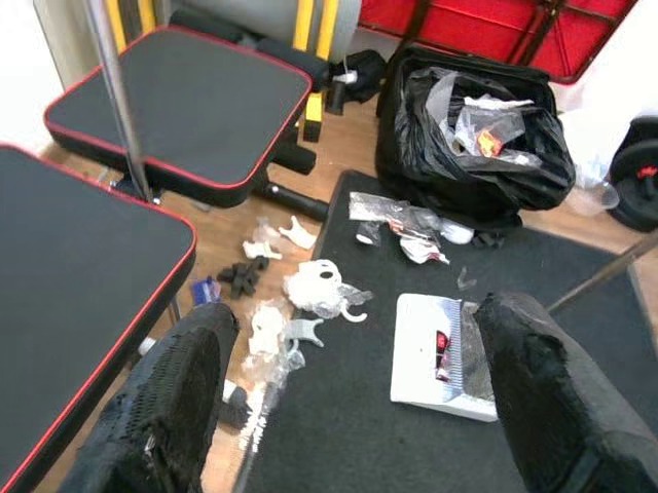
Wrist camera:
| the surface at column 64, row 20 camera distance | 1.073 metres. |
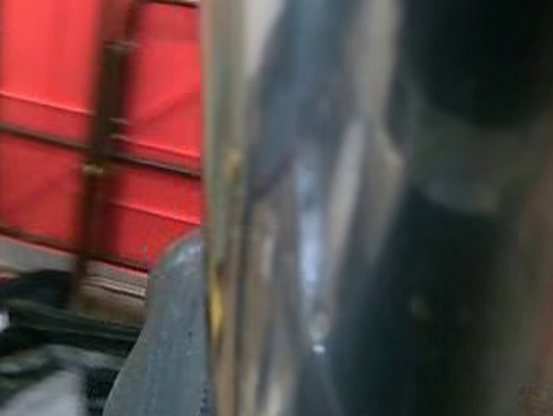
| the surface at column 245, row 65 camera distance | 0.075 metres. |
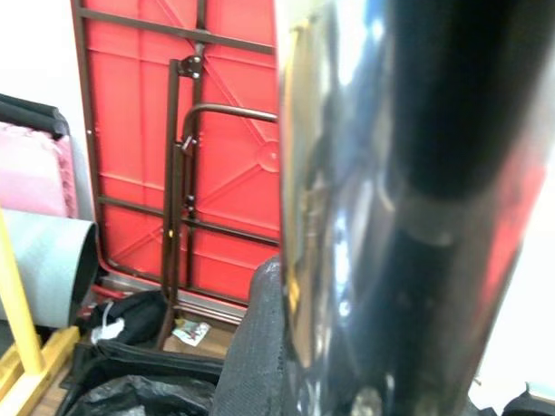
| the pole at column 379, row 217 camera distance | 0.070 metres. |
